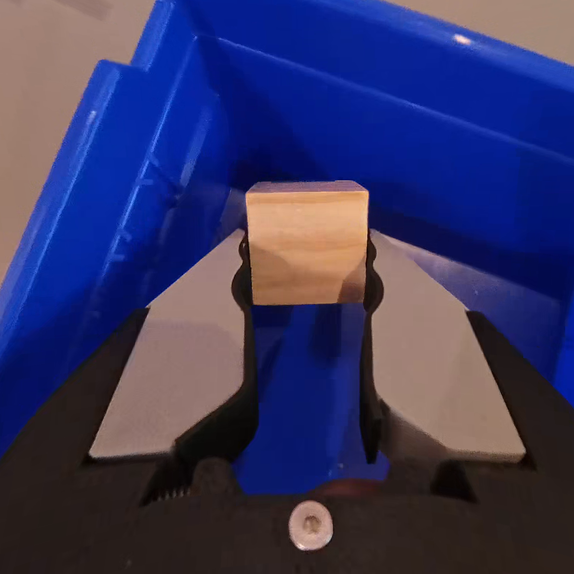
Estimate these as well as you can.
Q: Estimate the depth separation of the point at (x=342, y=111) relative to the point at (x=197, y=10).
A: 23 mm
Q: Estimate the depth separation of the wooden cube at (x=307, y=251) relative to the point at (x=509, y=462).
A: 58 mm
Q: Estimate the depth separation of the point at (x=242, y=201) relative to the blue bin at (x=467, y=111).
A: 81 mm
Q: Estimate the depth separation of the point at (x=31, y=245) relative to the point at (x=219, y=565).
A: 38 mm
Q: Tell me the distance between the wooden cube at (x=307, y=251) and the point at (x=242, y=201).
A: 79 mm
